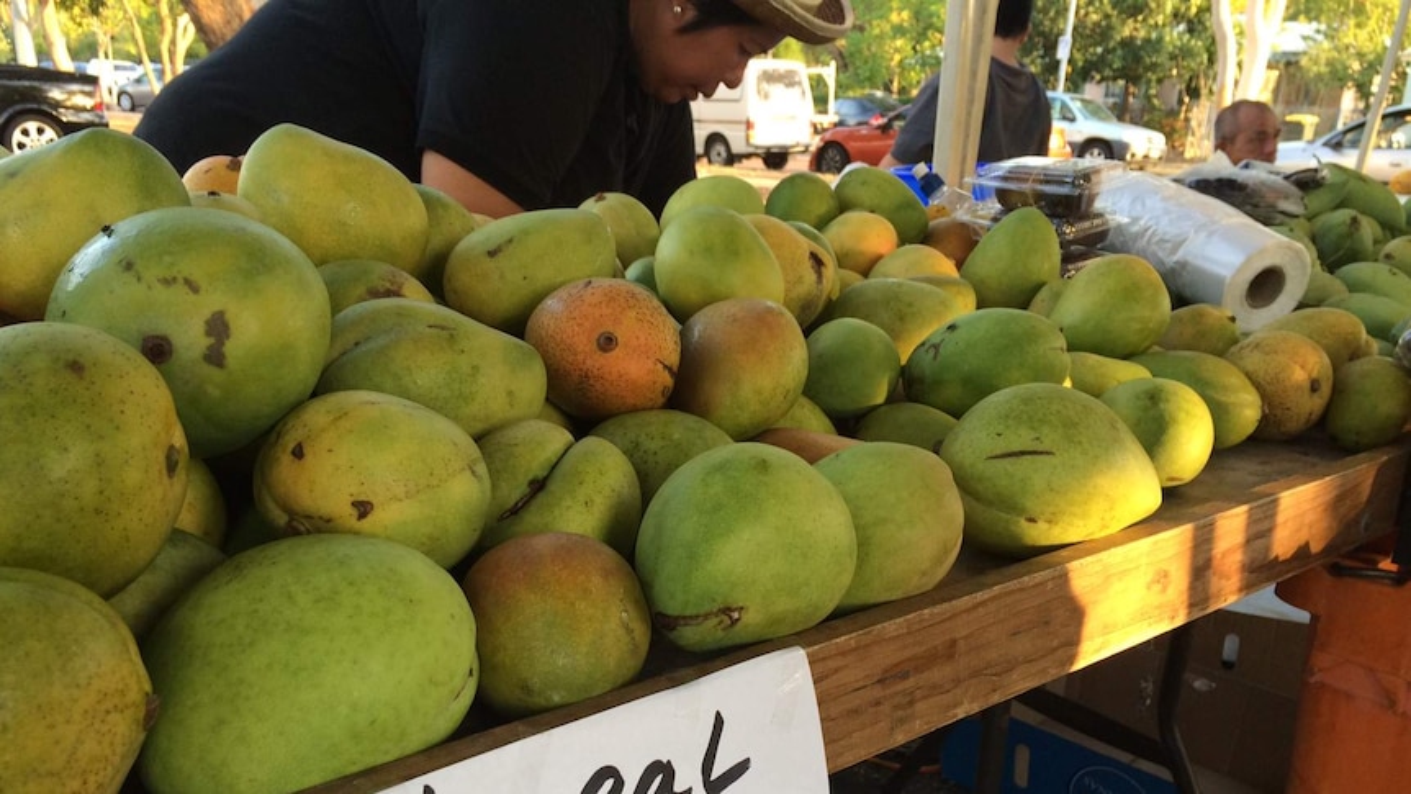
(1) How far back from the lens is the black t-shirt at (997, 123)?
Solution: The depth is 4.07 m.
